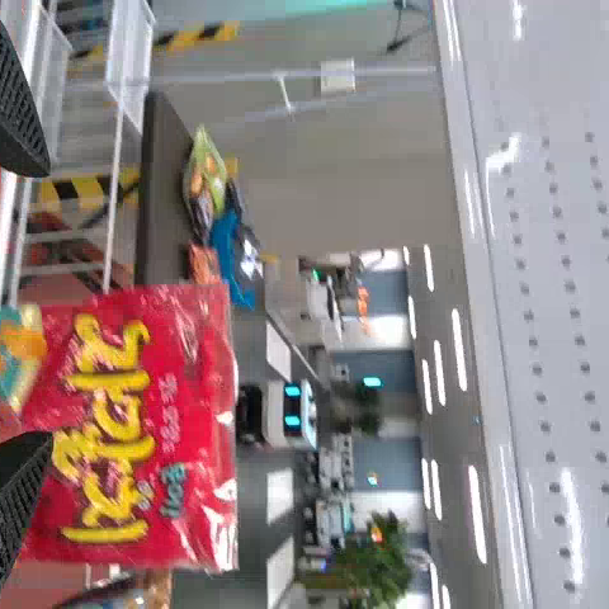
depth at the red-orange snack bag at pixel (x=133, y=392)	28.2 centimeters
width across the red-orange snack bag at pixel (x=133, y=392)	12.4 centimeters
